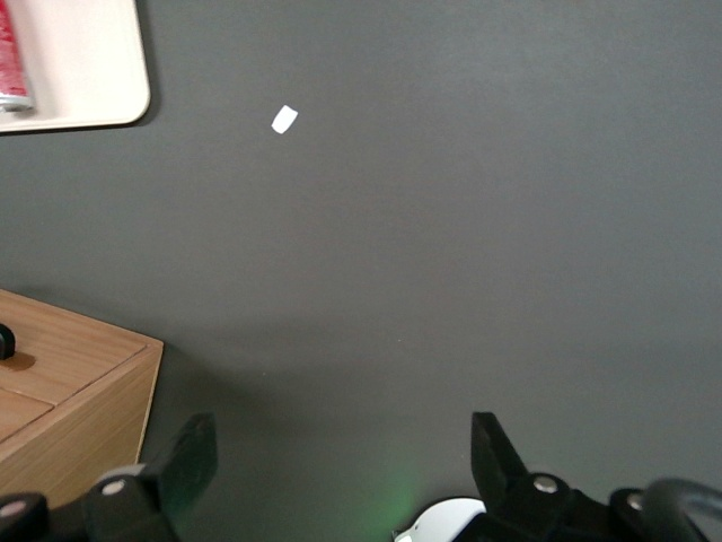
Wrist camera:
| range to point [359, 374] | 55.4 cm |
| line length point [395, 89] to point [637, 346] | 42.4 cm |
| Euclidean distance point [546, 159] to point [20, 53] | 60.3 cm |
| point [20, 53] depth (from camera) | 48.6 cm |
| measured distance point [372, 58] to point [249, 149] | 17.0 cm |
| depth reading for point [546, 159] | 48.6 cm |
